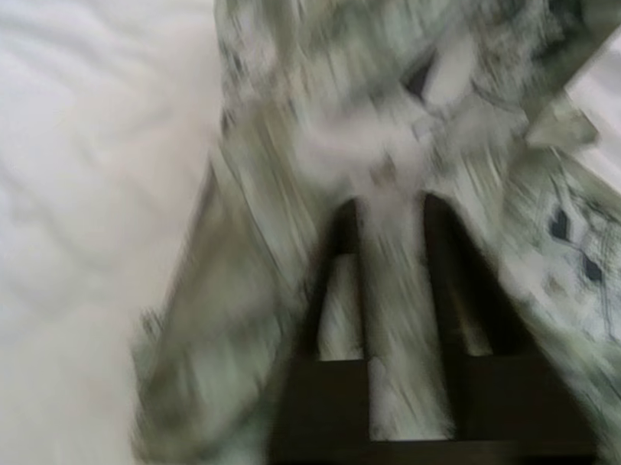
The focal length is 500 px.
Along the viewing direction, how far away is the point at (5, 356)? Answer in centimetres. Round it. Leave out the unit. 31
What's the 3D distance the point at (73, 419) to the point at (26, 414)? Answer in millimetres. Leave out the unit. 27
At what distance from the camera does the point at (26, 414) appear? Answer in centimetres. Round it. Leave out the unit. 30
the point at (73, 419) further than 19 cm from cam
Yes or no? Yes
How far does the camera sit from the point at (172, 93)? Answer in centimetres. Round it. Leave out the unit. 36
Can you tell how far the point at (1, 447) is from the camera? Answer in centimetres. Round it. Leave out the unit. 29
